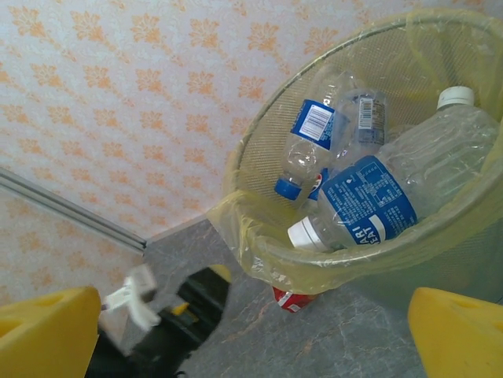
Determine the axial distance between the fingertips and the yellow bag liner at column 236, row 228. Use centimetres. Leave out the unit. 17
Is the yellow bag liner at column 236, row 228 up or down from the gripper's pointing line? down
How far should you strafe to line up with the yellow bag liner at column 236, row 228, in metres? 0.02 to the left
